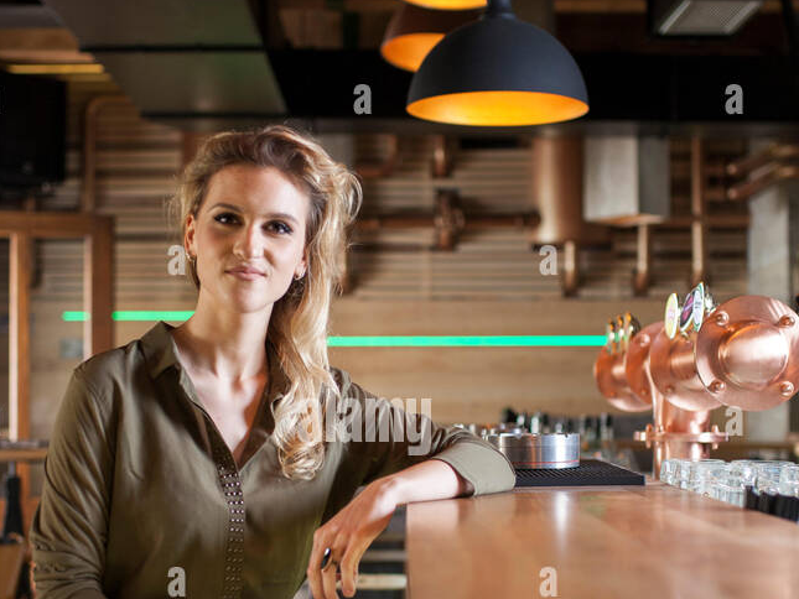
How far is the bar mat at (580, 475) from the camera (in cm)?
334.6
